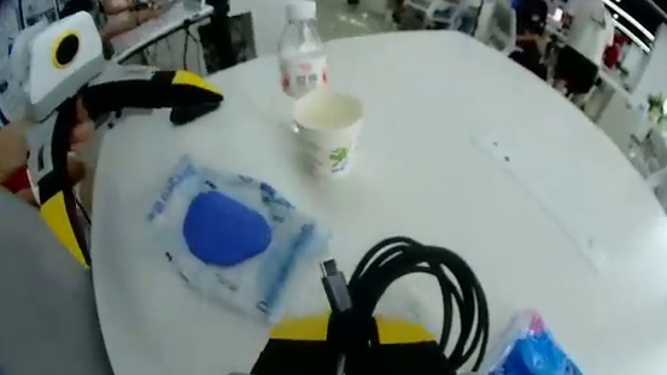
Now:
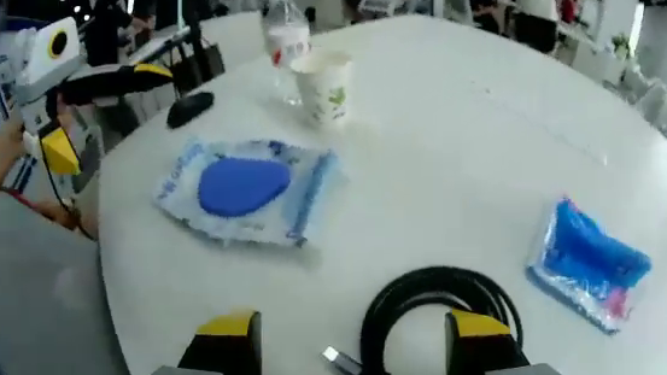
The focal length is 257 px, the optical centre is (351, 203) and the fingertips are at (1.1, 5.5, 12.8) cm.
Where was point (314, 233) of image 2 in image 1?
[283, 312]
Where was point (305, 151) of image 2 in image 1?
[292, 211]
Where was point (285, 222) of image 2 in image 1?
[258, 291]
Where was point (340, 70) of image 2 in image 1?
[344, 131]
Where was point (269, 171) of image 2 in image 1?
[252, 224]
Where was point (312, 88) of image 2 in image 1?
[312, 143]
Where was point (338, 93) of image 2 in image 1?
[339, 151]
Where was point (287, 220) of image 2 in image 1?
[260, 289]
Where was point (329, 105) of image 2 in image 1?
[329, 161]
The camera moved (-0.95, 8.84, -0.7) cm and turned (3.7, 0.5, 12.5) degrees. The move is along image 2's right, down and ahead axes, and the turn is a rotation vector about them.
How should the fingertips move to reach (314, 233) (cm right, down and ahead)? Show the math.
In image 1: (283, 312)
Lens distortion: too large to triangulate
Depth by eye ≈ 18.1 cm
Right of the camera = (x - centre x) * depth / focal length = (314 - 351) * 18.1 / 257 = -2.6 cm
Down from the camera = (y - centre y) * depth / focal length = (233 - 203) * 18.1 / 257 = 2.1 cm
Offset = (right, down, depth) - fingertips = (-2.6, 2.1, 18.1) - (1.1, 5.5, 12.8) = (-3.7, -3.4, 5.3) cm
Between the fingers? no
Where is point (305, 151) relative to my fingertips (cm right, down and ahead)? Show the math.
In image 1: (292, 211)
Lens distortion: small
Corrected for the turn = (292, 211) rotated by (-3.7, -0.5, -12.5) degrees = (294, 241)
Disparity in y = 241 - 151 = 90 px
Pixels from centre = 241 - 203 = 38 px
Depth = (focal length * move down - pixels from centre * move ahead) / disparity = (257 * 8.84 - 38 * (-0.7)) / 90 = (2271.88 - (-26.6)) / 90 = 2298.48 / 90 = 25.5 cm
Right of the camera ≈ -4.7 cm
Down from the camera ≈ -5.4 cm
Offset = (right, down, depth) - fingertips = (-4.7, -5.4, 25.5) - (1.1, 5.5, 12.8) = (-5.8, -10.9, 12.7) cm
Between the fingers? no
